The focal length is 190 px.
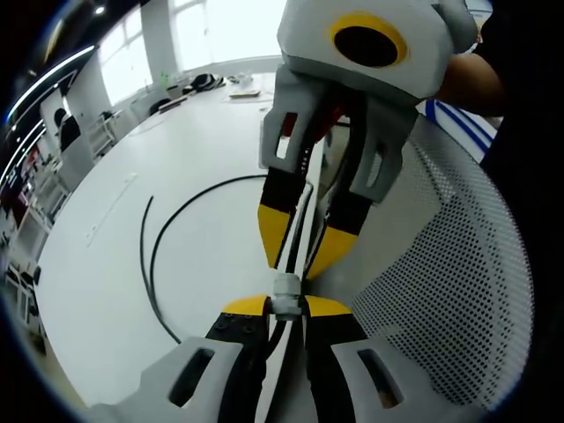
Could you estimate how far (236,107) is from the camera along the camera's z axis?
29.02 inches

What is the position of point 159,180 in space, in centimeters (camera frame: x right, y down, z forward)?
(-34.9, -9.0, 43.2)

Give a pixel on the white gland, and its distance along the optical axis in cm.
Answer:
(286, 293), 10.8 cm

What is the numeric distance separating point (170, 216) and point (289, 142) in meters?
0.353

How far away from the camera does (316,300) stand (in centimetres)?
9.8

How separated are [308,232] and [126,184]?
0.585 meters

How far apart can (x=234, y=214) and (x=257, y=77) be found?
147.8cm

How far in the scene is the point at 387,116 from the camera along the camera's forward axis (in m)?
0.081

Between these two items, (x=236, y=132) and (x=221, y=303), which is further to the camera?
(x=236, y=132)

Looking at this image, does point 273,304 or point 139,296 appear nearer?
point 273,304

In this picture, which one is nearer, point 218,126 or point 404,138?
point 404,138

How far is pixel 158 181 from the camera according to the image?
1.399 ft

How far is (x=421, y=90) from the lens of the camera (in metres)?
0.052

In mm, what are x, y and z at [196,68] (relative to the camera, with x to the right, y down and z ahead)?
(-1125, -1846, 1650)

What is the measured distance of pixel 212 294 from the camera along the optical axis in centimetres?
24.7

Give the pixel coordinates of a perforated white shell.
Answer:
[448,264]

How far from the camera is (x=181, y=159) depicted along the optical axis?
483 millimetres

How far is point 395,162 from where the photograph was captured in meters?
0.088

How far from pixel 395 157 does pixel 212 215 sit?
328mm
